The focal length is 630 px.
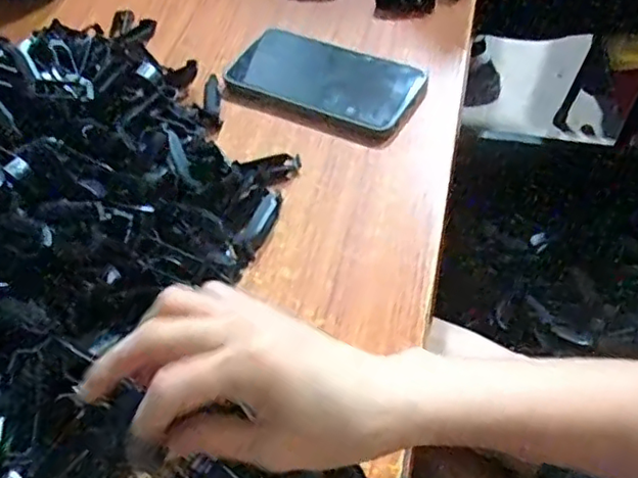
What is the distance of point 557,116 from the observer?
4.180ft

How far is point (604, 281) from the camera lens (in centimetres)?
80.1

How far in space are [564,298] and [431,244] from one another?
0.453 m

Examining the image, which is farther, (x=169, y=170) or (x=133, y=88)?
(x=133, y=88)

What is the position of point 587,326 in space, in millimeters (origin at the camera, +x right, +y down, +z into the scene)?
(336, 109, 792)

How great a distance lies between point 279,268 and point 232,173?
0.082 meters

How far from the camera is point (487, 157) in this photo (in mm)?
886

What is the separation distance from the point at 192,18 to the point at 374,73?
0.231 metres

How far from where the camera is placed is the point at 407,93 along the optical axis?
0.497 m

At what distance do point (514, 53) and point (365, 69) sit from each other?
2.710ft

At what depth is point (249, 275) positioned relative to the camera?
0.429 meters

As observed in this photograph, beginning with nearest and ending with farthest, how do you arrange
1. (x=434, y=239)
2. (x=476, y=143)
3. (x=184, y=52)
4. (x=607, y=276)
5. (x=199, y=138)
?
(x=434, y=239) → (x=199, y=138) → (x=184, y=52) → (x=607, y=276) → (x=476, y=143)

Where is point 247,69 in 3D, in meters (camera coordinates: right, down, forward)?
(-0.062, -0.148, 0.556)

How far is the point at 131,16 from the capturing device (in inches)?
25.04

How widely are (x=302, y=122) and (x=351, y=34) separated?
0.366 feet

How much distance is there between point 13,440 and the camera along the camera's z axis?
0.326 metres

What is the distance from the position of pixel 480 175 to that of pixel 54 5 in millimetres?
574

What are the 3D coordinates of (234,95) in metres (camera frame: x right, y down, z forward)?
(-0.072, -0.123, 0.544)

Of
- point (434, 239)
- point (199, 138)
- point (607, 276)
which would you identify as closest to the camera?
point (434, 239)

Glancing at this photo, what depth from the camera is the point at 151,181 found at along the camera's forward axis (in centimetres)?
42.6

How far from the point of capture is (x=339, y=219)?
453 millimetres

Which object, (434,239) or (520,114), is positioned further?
(520,114)

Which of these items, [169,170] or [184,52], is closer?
[169,170]
